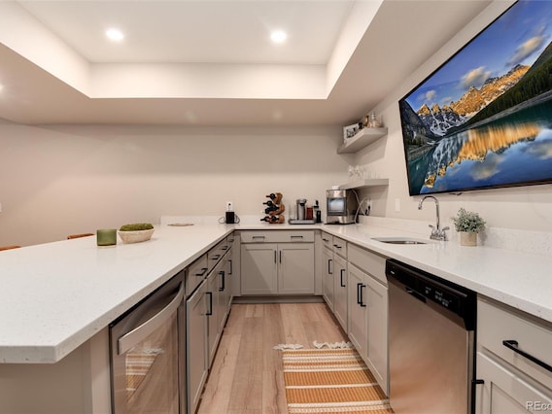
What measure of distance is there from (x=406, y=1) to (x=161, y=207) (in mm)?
3454

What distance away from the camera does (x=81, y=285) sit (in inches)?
31.3

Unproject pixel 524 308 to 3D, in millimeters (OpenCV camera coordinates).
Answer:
(611, 250, 661)

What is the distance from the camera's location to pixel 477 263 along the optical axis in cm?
108

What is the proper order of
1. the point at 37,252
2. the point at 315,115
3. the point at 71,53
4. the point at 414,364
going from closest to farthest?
the point at 414,364
the point at 37,252
the point at 71,53
the point at 315,115

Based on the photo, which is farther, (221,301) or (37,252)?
(221,301)

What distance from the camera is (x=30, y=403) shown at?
556mm

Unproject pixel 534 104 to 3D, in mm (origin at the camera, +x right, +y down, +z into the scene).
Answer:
(1112, -440, 1154)

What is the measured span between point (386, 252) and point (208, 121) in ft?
9.62

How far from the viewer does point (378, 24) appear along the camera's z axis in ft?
5.44

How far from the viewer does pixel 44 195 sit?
3.74m

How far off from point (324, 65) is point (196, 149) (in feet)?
6.48

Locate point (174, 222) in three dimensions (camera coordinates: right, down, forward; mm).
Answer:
(-1403, 208, 3748)

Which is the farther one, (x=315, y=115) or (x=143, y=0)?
(x=315, y=115)

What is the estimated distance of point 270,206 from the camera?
142 inches

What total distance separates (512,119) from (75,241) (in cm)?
260

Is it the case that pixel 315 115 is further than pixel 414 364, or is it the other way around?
pixel 315 115

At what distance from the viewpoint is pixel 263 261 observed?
317 centimetres

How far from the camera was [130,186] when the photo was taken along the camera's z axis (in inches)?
148

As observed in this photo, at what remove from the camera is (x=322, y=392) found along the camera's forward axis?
5.47ft

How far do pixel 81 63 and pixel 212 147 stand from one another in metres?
1.61

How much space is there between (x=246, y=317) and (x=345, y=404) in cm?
144

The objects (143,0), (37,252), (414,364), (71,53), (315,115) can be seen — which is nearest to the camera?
(414,364)
